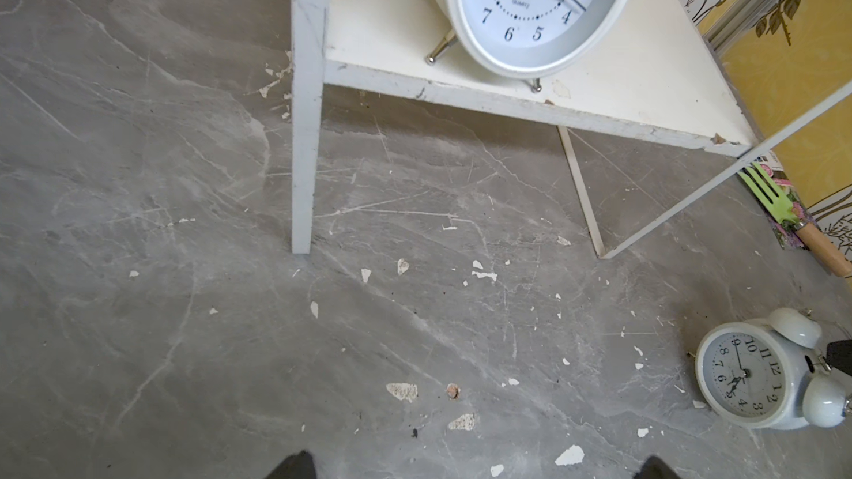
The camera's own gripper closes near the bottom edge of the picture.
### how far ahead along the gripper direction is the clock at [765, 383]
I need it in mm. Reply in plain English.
Measured along the approach axis, the fingertips are short of the clock at [765, 383] by 173mm.

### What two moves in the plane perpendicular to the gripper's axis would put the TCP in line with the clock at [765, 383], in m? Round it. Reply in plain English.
To line the gripper up with the clock at [765, 383] in its own frame, it should move 0.24m right and 0.14m down.

